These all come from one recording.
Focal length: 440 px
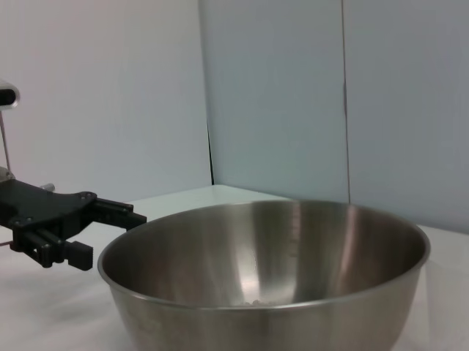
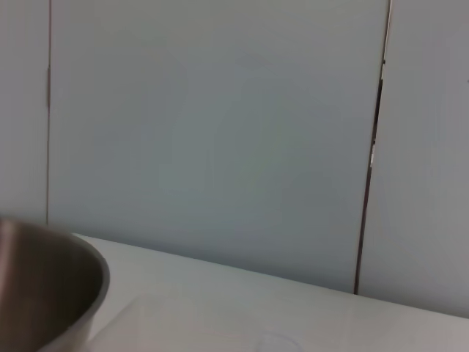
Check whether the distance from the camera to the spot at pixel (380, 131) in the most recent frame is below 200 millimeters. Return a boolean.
false
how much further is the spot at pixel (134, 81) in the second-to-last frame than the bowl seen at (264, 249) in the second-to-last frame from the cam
about 463 millimeters
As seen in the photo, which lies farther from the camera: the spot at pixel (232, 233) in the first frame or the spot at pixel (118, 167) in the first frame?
the spot at pixel (118, 167) in the first frame
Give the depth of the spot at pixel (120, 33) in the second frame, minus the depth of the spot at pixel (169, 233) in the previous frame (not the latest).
112 millimeters
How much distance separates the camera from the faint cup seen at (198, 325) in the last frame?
about 349 millimeters
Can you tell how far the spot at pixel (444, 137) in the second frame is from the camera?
about 401 millimeters
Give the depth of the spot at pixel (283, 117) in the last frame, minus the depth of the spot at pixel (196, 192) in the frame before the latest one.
-504 millimeters
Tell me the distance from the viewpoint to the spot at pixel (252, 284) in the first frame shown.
about 416 millimeters
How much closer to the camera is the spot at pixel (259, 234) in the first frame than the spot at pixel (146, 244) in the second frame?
111 millimeters
